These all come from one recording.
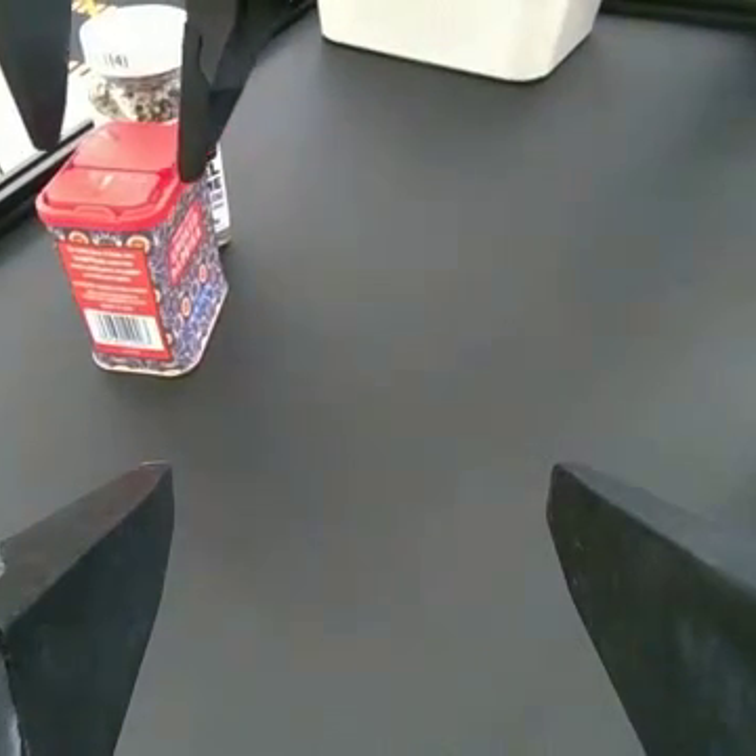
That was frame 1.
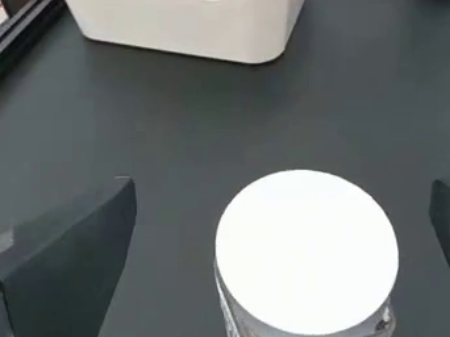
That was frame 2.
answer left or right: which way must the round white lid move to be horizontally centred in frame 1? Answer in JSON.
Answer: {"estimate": "right"}
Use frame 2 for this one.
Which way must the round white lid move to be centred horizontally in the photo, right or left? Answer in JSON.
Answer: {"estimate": "left"}
